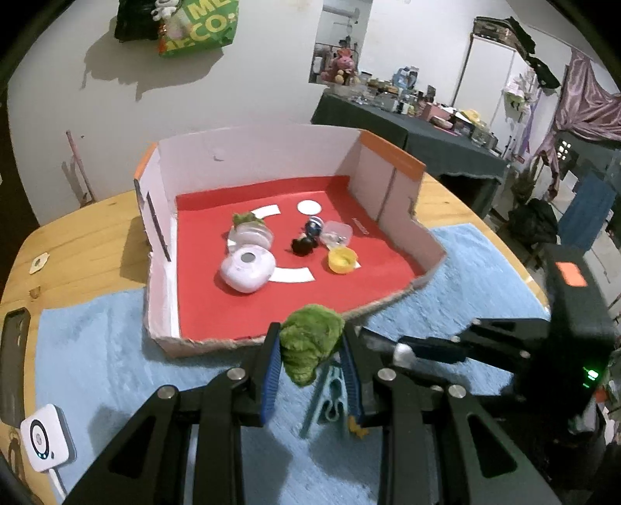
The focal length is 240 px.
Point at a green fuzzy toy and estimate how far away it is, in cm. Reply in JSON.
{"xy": [311, 332], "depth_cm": 10.2}
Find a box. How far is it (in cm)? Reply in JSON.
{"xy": [190, 179], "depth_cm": 25.6}
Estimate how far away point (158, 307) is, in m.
0.16
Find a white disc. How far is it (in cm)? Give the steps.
Position in the image: (309, 207)
Edges: (297, 207), (321, 207)
Span in pixels = 321 − 297 = 24 px
Physical span ≈ 3.4 cm
Distance = focal length × physical span / span in pixels = 240 × 3.4 / 24 = 34.0 cm
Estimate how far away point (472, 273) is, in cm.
28.9
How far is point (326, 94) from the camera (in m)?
1.05
